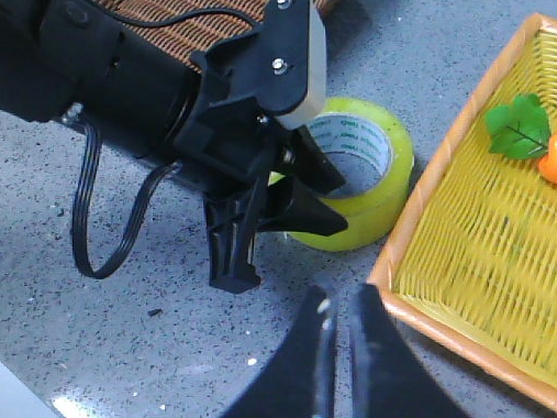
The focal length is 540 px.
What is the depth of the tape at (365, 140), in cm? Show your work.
Physical size: about 11.4 cm
Edge pixels: (343, 250), (368, 101)
Size in the image = sqrt((368 - 343)^2 + (250 - 101)^2) = 151 px
Distance from the camera = focal length * physical size / size in the image = 540 * 11.4 / 151 = 40.8 cm
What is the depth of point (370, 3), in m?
0.551
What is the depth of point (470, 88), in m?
0.483
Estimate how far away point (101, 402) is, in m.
0.336
